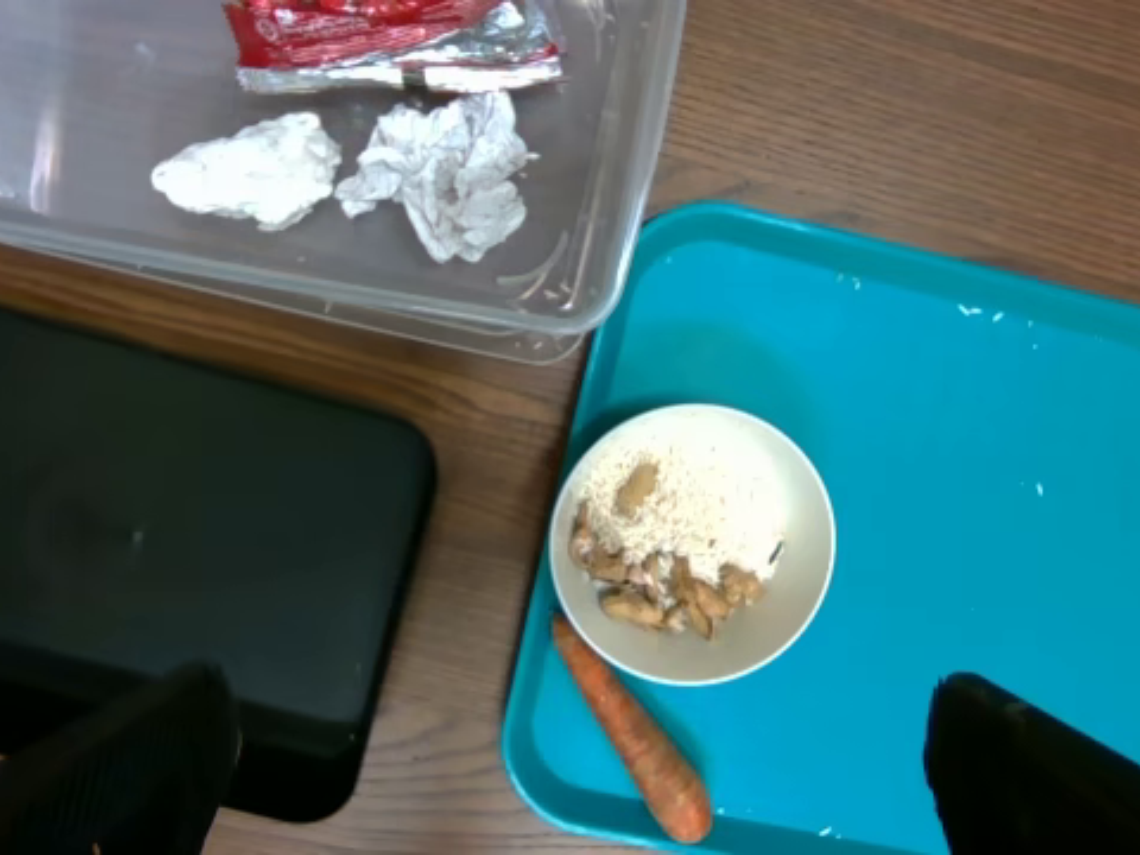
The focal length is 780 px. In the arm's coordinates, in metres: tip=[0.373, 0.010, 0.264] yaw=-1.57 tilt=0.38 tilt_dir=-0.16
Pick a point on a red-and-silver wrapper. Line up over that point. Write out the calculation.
Red-and-silver wrapper: pixel (447, 46)
Spot straight below the gripper: (545, 456)
Gap right in the image ~ -0.041 m
Gap up in the image ~ 0.169 m
Image right, in the arm's axes = (cos(yaw), sin(yaw)) = (cos(-1.57), sin(-1.57)) = (0.001, -1.000)
Image up, in the arm's axes = (-sin(yaw), cos(yaw)) = (1.000, 0.001)
Move = gap right * image right + gap up * image up = -0.041 * (0.001, -1.000) + 0.169 * (1.000, 0.001) = (0.169, 0.041) m
New position = tip + move = (0.373, 0.010) + (0.169, 0.041) = (0.542, 0.051) m
Distance to move = sqrt(0.169**2 + 0.041**2) = 0.174 m
Already lined up (within 0.02 m)? 0.174 >= 0.02, so no
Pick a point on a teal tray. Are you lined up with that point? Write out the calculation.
Teal tray: pixel (974, 388)
Spot straight below the gripper: (545, 456)
Gap right in the image ~ 0.205 m
Gap up in the image ~ 0.035 m
Image right, in the arm's axes = (cos(yaw), sin(yaw)) = (cos(-1.57), sin(-1.57)) = (0.001, -1.000)
Image up, in the arm's axes = (-sin(yaw), cos(yaw)) = (1.000, 0.001)
Move = gap right * image right + gap up * image up = 0.205 * (0.001, -1.000) + 0.035 * (1.000, 0.001) = (0.035, -0.205) m
New position = tip + move = (0.373, 0.010) + (0.035, -0.205) = (0.408, -0.195) m
Distance to move = sqrt(0.035**2 + (-0.205)**2) = 0.208 m
Lined up (within 0.02 m)? 0.208 >= 0.02, so no
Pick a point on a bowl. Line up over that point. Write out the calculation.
Bowl: pixel (680, 661)
Spot straight below the gripper: (545, 456)
Gap right in the image ~ 0.059 m
Gap up in the image ~ -0.085 m
Image right, in the arm's axes = (cos(yaw), sin(yaw)) = (cos(-1.57), sin(-1.57)) = (0.001, -1.000)
Image up, in the arm's axes = (-sin(yaw), cos(yaw)) = (1.000, 0.001)
Move = gap right * image right + gap up * image up = 0.059 * (0.001, -1.000) + (-0.085) * (1.000, 0.001) = (-0.085, -0.059) m
New position = tip + move = (0.373, 0.010) + (-0.085, -0.059) = (0.288, -0.049) m
Distance to move = sqrt((-0.085)**2 + (-0.059)**2) = 0.103 m
Already lined up (within 0.02 m)? 0.103 >= 0.02, so no
